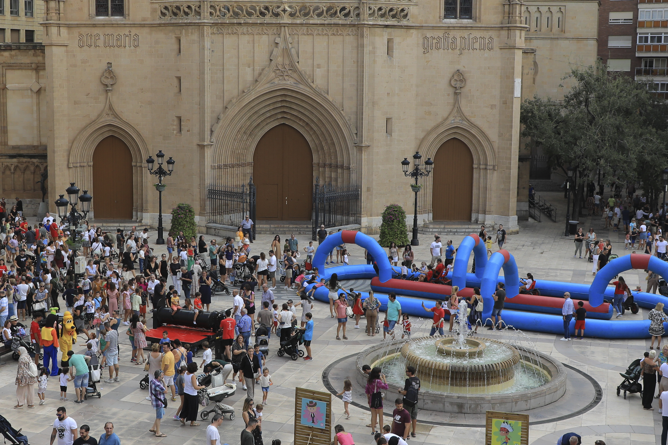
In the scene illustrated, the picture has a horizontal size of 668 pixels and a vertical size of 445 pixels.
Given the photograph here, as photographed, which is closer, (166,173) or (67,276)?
(67,276)

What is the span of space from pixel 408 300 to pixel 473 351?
7049 millimetres

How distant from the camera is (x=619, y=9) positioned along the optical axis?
65.6m

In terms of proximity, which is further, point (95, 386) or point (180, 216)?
point (180, 216)

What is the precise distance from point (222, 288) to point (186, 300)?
2556 mm

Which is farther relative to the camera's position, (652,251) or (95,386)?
(652,251)

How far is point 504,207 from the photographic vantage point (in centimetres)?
3972

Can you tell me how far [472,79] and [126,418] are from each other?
25293 millimetres

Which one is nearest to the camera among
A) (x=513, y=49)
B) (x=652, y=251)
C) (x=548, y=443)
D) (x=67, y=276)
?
(x=548, y=443)

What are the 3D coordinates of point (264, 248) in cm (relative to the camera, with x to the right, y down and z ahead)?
(-254, 94, 3456)

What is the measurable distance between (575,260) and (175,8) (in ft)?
59.1

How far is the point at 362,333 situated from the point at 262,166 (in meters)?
16.3

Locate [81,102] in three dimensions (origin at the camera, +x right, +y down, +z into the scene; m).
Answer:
(-10.23, -4.85, 37.86)

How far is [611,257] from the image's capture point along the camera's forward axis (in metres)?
32.8

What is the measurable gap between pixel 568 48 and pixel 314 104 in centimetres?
2006

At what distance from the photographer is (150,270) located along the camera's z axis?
27.0 m

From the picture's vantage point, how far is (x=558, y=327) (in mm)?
24449

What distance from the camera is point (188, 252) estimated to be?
95.7 feet

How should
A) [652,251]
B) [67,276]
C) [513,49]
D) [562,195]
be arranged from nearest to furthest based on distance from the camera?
1. [67,276]
2. [652,251]
3. [513,49]
4. [562,195]

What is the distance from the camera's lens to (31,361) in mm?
18019

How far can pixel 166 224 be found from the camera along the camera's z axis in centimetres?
3852

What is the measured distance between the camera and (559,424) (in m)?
18.0

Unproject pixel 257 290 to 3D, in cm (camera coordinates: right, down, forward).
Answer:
(-228, 199, 2801)
